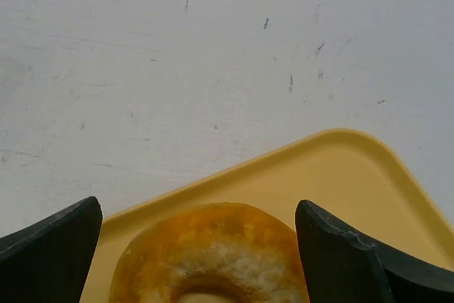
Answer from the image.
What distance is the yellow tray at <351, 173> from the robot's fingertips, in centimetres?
11.5 cm
